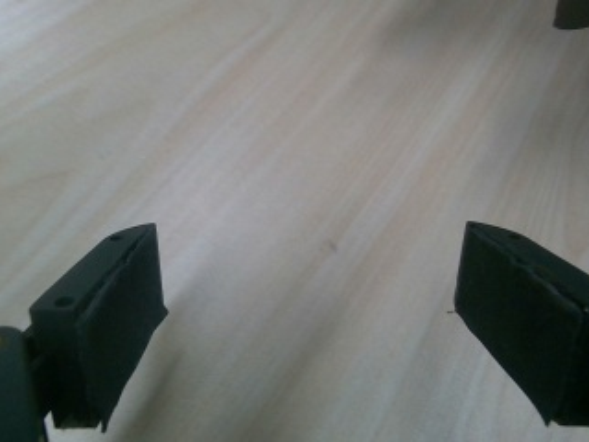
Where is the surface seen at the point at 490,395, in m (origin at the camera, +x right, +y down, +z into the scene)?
(0.064, 0.057, 0.135)

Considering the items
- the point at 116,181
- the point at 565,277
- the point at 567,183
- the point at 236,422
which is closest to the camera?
the point at 565,277

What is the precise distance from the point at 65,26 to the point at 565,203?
0.729ft

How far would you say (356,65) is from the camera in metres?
0.183

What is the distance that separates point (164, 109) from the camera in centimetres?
15.1

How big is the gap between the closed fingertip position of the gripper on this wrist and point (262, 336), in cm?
3.4

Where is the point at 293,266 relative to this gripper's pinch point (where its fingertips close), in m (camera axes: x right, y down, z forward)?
(-0.003, 0.008, 0.024)

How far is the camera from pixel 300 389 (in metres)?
0.122

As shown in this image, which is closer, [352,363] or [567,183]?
[352,363]

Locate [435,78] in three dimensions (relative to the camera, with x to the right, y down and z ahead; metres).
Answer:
(0.066, -0.067, 0.191)

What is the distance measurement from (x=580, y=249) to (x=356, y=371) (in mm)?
110

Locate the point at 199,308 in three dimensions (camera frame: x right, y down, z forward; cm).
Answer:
(-3.0, 2.8, 12.5)

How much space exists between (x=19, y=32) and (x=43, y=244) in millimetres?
92

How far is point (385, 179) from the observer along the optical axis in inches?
6.32

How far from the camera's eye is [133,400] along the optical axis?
4.36 inches

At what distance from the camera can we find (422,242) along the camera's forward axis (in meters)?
0.153

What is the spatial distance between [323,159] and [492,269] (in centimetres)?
8.8

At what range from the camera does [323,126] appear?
0.165 metres

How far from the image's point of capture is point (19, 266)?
0.118m

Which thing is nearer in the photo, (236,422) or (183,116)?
(236,422)

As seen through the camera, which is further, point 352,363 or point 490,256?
point 352,363

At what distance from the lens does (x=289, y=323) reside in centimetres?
13.0

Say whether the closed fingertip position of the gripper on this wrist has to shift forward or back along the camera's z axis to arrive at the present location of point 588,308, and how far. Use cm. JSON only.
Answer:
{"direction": "back", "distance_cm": 5.2}

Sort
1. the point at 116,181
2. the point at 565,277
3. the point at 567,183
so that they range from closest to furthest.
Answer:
the point at 565,277 → the point at 116,181 → the point at 567,183

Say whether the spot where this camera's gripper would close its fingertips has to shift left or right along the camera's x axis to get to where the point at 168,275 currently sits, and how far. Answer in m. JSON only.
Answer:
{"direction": "left", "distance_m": 0.044}

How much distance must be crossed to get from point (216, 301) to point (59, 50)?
0.386 ft
